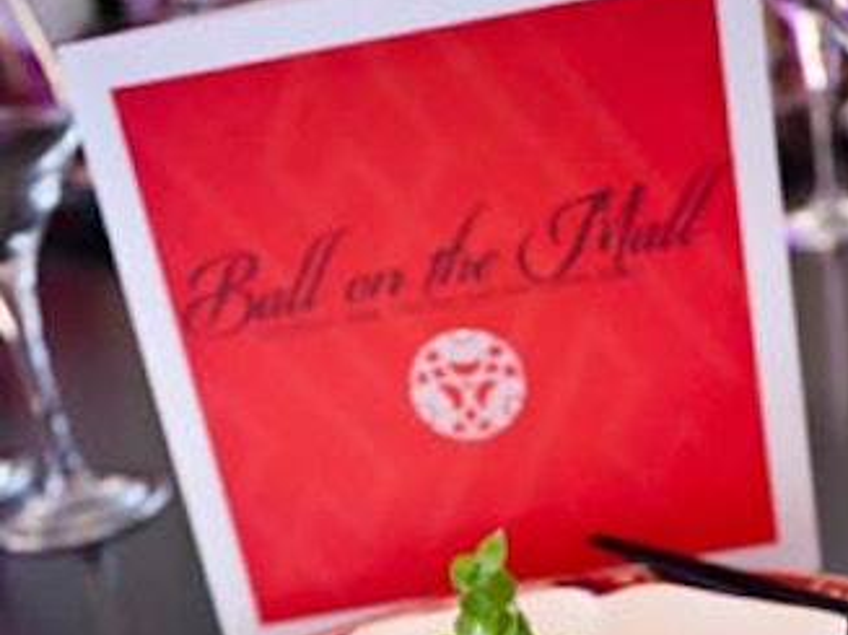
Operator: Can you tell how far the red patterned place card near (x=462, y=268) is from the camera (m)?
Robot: Roughly 0.745 meters.
